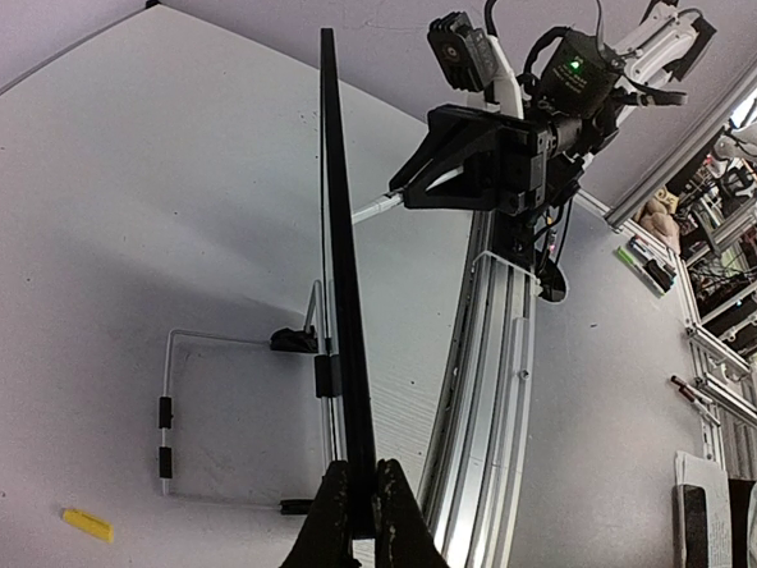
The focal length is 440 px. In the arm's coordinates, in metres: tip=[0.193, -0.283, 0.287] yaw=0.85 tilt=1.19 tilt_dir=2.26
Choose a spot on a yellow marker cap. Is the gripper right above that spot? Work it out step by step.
Yellow marker cap: pixel (77, 517)
Spot straight below the gripper: (243, 530)
Gap right in the picture: about -0.136 m
Gap up in the picture: about -0.020 m (measured in the arm's xy plane; from this camera angle, the point appears above the landing spot)
Picture right, in the arm's axes = (cos(yaw), sin(yaw)) = (cos(0.85), sin(0.85)) = (0.660, 0.751)
Picture up, in the arm's axes = (-sin(yaw), cos(yaw)) = (-0.751, 0.660)
Move = gap right * picture right + gap up * picture up = -0.136 * (0.660, 0.751) + (-0.020) * (-0.751, 0.660) = (-0.075, -0.115) m
Target = tip + move = (0.193, -0.283) + (-0.075, -0.115) = (0.118, -0.398) m
Distance to move = sqrt((-0.075)^2 + (-0.115)^2) = 0.137 m
Lined up (within 0.02 m)? 0.137 >= 0.02, so no
